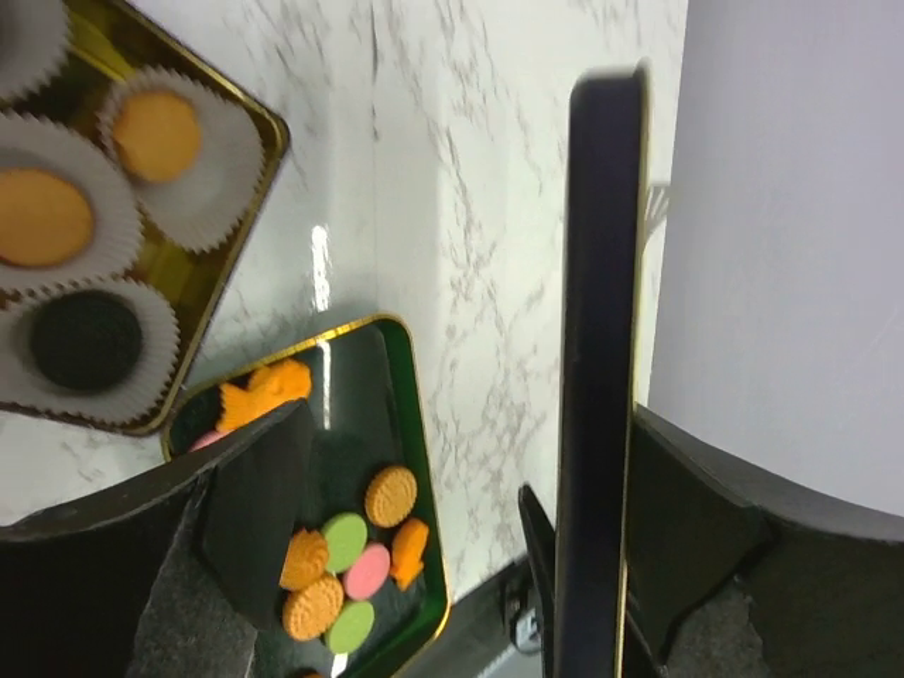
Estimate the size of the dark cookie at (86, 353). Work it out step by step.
True size: about 4.8 cm
Edge pixels: (86, 291), (86, 391)
Size in pixels = 391 - 291 = 100 px
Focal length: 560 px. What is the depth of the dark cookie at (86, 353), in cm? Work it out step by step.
Depth = focal length * true size / size in pixels = 560 * 4.8 / 100 = 26.9 cm
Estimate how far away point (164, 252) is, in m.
0.271
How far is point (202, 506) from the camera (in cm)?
8.9
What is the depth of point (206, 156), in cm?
28.9
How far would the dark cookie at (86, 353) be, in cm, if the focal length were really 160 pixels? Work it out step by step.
Depth = focal length * true size / size in pixels = 160 * 4.8 / 100 = 7.7 cm
